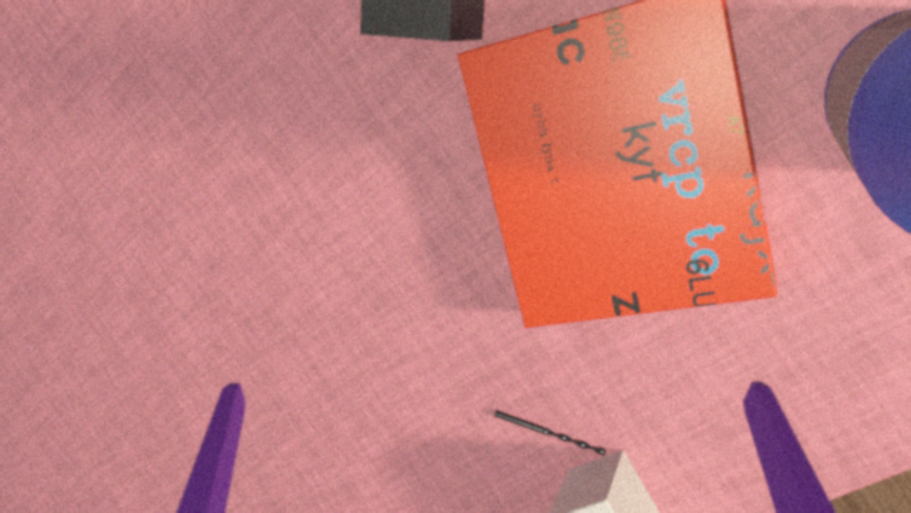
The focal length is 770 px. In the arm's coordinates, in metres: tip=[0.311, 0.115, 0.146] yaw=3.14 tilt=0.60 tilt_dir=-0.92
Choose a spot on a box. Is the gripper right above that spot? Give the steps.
Box: pixel (622, 163)
Going straight down, the gripper lands at: (645, 191)
Gap right in the picture ≈ -0.009 m
Gap up in the picture ≈ 0.010 m
Picture right, in the arm's axes = (cos(yaw), sin(yaw)) = (cos(3.14), sin(3.14)) = (-1.000, 0.002)
Picture up, in the arm's axes = (-sin(yaw), cos(yaw)) = (-0.002, -1.000)
Move = gap right × picture right + gap up × picture up = -0.009 × (-1.000, 0.002) + 0.010 × (-0.002, -1.000) = (0.009, -0.010) m
Goal = tip + move = (0.311, 0.115) + (0.009, -0.010) = (0.320, 0.105) m
Length of the move = √(0.009² + (-0.010)²) = 0.013 m
Lined up (within 0.02 m)? 0.013 < 0.02, so yes
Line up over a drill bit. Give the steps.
Drill bit: pixel (547, 431)
Going straight down, the gripper lands at: (645, 191)
Gap right in the picture ≈ -0.036 m
Gap up in the picture ≈ -0.114 m
Picture right, in the arm's axes = (cos(yaw), sin(yaw)) = (cos(3.14), sin(3.14)) = (-1.000, 0.002)
Picture up, in the arm's axes = (-sin(yaw), cos(yaw)) = (-0.002, -1.000)
Move = gap right × picture right + gap up × picture up = -0.036 × (-1.000, 0.002) + (-0.114) × (-0.002, -1.000) = (0.036, 0.114) m
Goal = tip + move = (0.311, 0.115) + (0.036, 0.114) = (0.347, 0.229) m
Length of the move = √(0.036² + 0.114²) = 0.120 m
Already lined up (within 0.02 m)? 0.120 ≥ 0.02, so no
